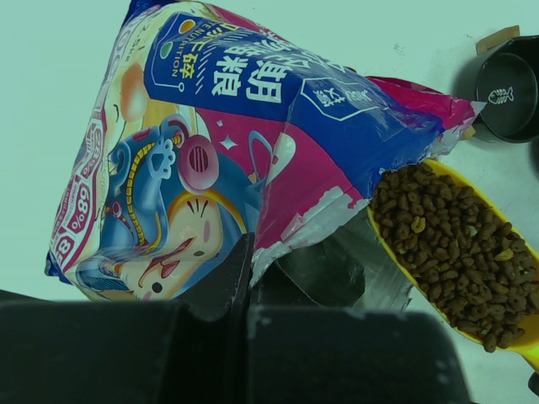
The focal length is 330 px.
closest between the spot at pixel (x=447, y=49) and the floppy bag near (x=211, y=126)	the floppy bag near (x=211, y=126)
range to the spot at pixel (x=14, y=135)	372 mm
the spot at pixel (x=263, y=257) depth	108 mm
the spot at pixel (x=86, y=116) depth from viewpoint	381 mm
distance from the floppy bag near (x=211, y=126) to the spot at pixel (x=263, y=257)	78 mm
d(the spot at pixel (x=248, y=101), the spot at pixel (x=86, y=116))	312 mm
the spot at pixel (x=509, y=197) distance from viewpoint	476 mm
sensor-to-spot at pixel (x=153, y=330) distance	32 mm
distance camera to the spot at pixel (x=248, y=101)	150 mm
